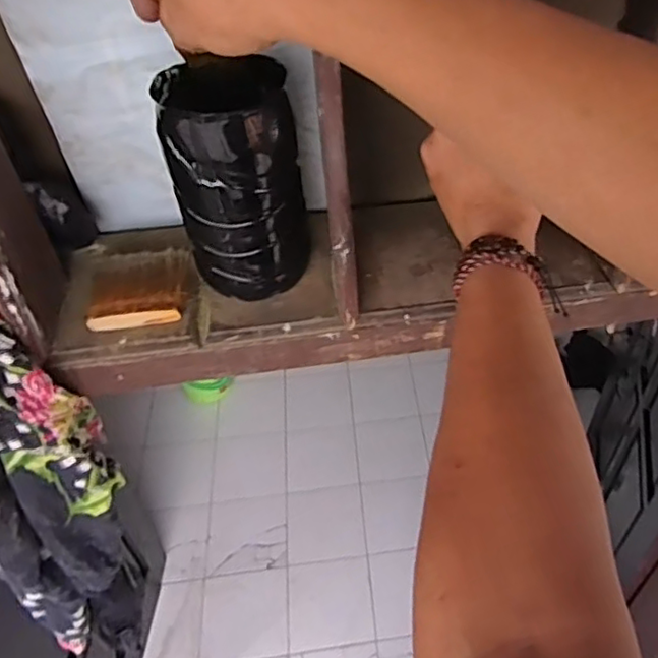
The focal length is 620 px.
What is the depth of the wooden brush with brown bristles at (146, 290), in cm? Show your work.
Endpoints: (91, 282), (194, 282)
Actual size ~ 7.4 cm
Apparent size = 194 - 91 = 103 px
Depth = focal length * actual size / apparent size = 620 * 7.4 / 103 = 44.5 cm
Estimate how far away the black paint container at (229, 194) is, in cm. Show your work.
Endpoints: (212, 55), (255, 301)
Actual size ~ 17.0 cm
Apparent size = sqrt((255 - 212)**2 + (301 - 55)**2) = 250 px
Depth = focal length * actual size / apparent size = 620 * 17.0 / 250 = 42.2 cm
